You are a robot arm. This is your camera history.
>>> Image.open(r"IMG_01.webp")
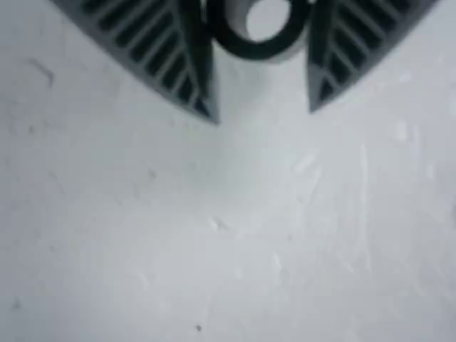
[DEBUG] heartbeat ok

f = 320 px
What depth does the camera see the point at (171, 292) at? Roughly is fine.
18 centimetres.
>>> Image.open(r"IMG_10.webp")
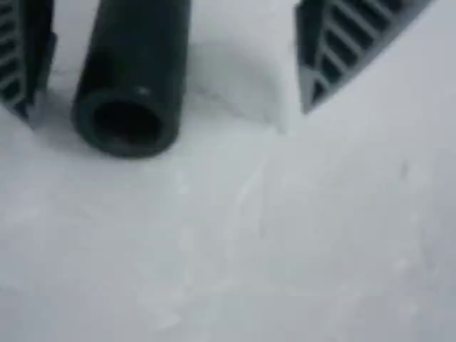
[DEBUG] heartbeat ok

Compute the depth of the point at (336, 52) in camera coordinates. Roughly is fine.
10 centimetres.
